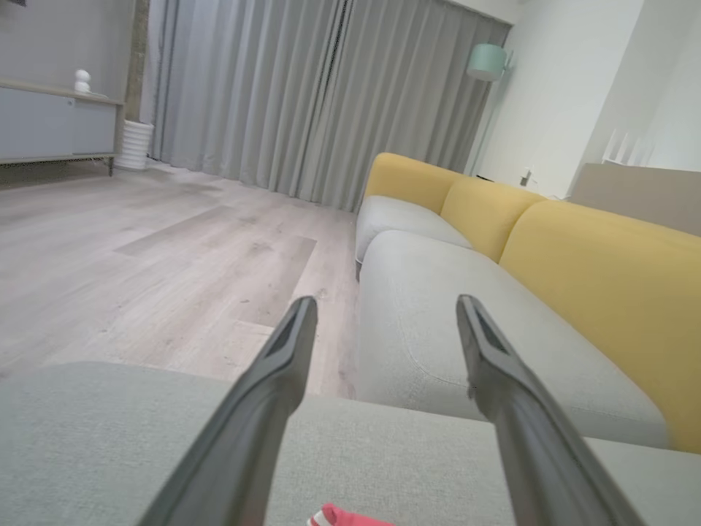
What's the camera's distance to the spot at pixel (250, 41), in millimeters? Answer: 3243 mm.
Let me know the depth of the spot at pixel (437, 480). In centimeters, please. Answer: 31.0 cm.
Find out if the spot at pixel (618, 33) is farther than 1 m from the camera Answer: Yep.
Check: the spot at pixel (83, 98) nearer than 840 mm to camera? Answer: Nope.
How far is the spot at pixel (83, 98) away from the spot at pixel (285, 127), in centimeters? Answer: 166.6 cm.
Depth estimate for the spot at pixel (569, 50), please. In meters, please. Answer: 2.012 m.
